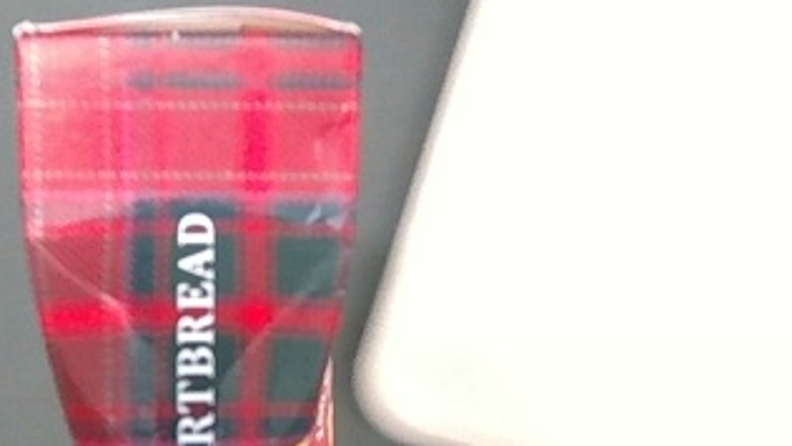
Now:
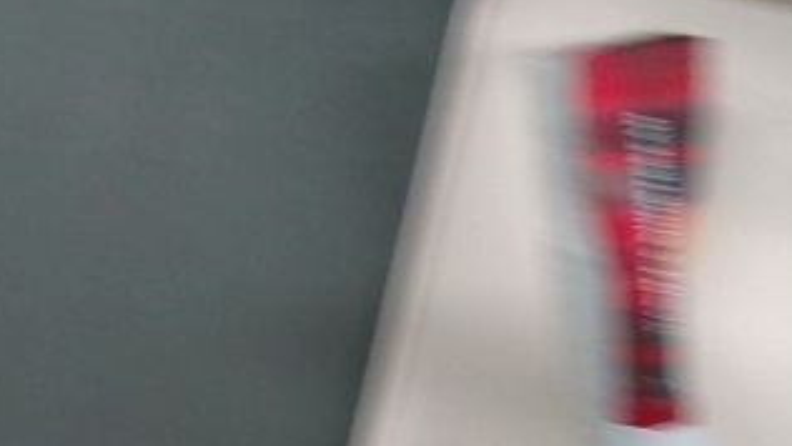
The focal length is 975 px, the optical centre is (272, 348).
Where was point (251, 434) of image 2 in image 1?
hidden
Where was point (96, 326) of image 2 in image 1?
hidden
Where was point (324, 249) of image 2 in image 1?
hidden
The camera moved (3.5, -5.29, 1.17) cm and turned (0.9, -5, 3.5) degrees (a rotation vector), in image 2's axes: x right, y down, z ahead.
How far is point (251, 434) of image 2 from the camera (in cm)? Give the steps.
Same point in image 1: hidden, so can't triangulate
Estimated depth ≈ 43.3 cm
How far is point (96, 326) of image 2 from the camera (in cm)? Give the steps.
Same point in image 1: hidden, so can't triangulate
Estimated depth ≈ 42.6 cm
